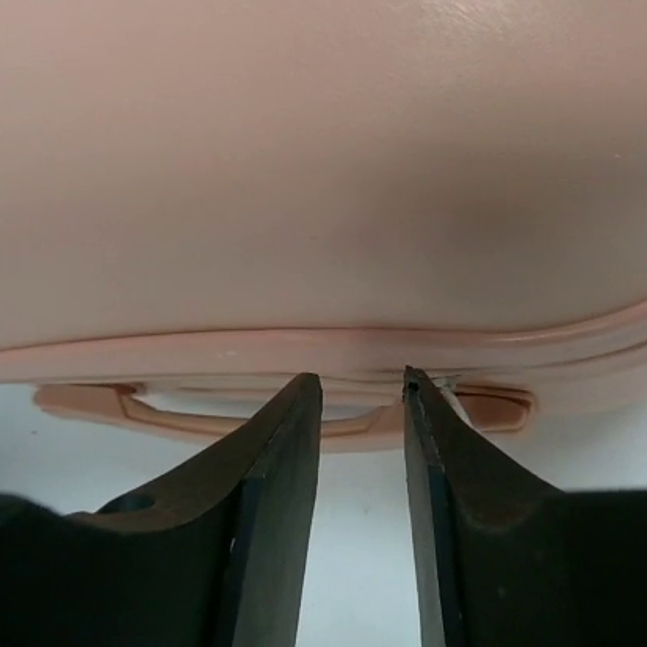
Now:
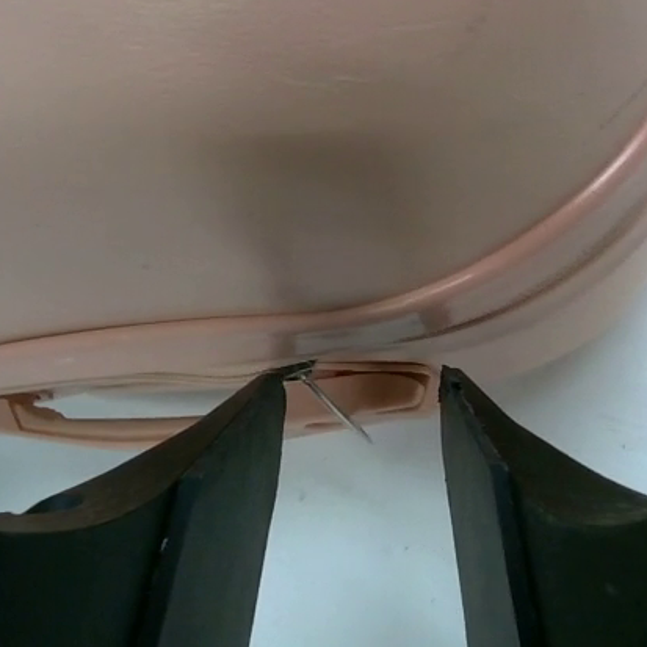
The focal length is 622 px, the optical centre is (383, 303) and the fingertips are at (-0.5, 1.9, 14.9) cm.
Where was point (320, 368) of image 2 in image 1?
[450, 383]
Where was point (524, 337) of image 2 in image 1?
[613, 379]
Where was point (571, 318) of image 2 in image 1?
out of view
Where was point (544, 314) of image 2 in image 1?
[638, 362]
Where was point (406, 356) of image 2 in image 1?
[518, 381]
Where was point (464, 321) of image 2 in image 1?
[579, 358]
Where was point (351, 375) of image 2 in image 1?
[465, 396]
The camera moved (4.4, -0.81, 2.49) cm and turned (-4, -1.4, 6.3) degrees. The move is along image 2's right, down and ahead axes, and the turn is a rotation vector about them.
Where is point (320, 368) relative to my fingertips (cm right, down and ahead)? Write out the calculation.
In image 1: (450, 383)
Lens distortion: small
With the camera's turn undone = (450, 383) rotated by (4, 1.4, -6.3) degrees = (471, 331)
Shift in x = 471 - 320 = 151 px
Pixels from centre = 471 - 383 = 88 px
Depth = (focal length × move right - pixels from centre × move ahead) / shift = (622 × 4.4 - 88 × 2.49) / 151 = (2736.8 - 219.12) / 151 = 2517.68 / 151 = 16.7 cm
Right of the camera = (x - centre x) × depth / focal length = (320 - 383) × 16.7 / 622 = -1.7 cm
Down from the camera = (y - centre y) × depth / focal length = (368 - 303) × 16.7 / 622 = 1.7 cm
Offset = (right, down, depth) - fingertips = (-1.7, 1.7, 16.7) - (-0.5, 1.9, 14.9) = (-1.2, -0.2, 1.8) cm
Is that point where the fingertips would close? maybe
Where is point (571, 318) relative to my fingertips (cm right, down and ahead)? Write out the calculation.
In image 1: out of view, so can't triangulate
Depth by eye ≈ 16.0 cm
Right of the camera = (x - centre x) × depth / focal length = (571 - 383) × 16.0 / 622 = 4.8 cm
Down from the camera = (y - centre y) × depth / focal length = (318 - 303) × 16.0 / 622 = 0.4 cm
Offset = (right, down, depth) - fingertips = (4.8, 0.4, 16.0) - (-0.5, 1.9, 14.9) = (5.3, -1.5, 1.1) cm
Is that point where the fingertips would close? no
